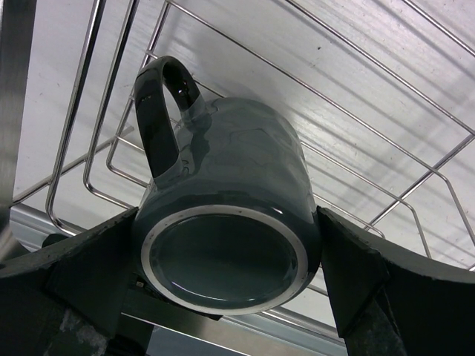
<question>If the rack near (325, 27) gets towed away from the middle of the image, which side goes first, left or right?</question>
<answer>right</answer>
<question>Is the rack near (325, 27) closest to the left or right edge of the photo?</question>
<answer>right</answer>
